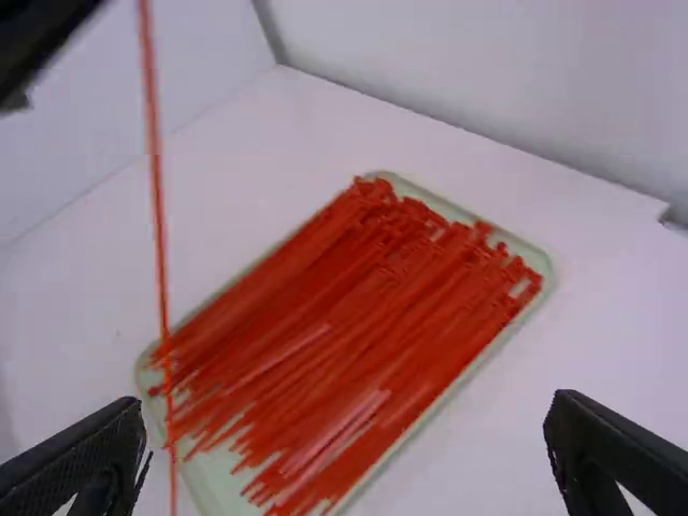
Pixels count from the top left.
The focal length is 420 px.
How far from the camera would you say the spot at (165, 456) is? 15.0 inches
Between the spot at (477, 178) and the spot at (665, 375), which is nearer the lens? the spot at (665, 375)
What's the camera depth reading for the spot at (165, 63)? 27.4 inches
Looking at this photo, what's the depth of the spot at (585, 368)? 13.2 inches
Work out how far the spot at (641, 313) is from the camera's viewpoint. 13.8 inches
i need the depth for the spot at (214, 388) 16.0 inches
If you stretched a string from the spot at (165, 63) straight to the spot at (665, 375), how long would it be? 30.9 inches
